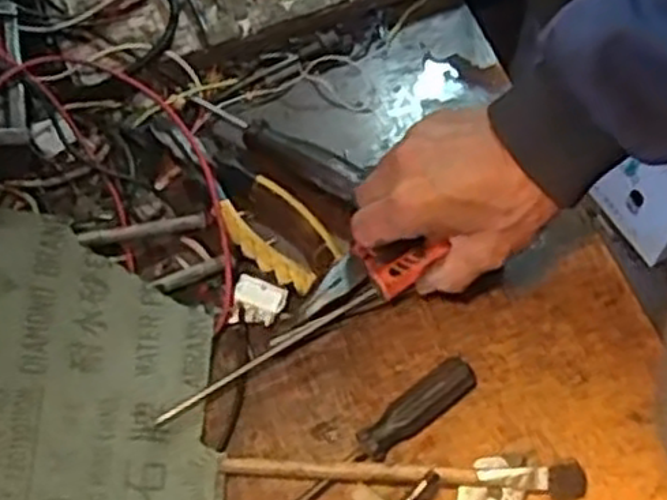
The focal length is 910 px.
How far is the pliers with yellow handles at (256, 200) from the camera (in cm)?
56.8
